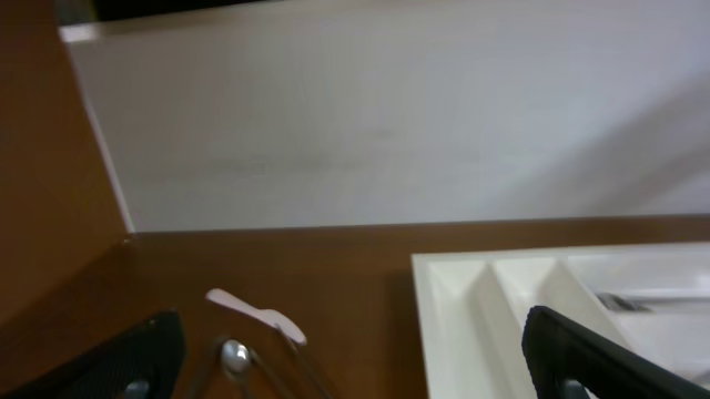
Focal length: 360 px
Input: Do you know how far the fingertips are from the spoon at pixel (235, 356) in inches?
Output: roughly 13.0 inches
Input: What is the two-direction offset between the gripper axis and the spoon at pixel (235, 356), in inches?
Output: 4.9 inches to the left, 9.3 inches down
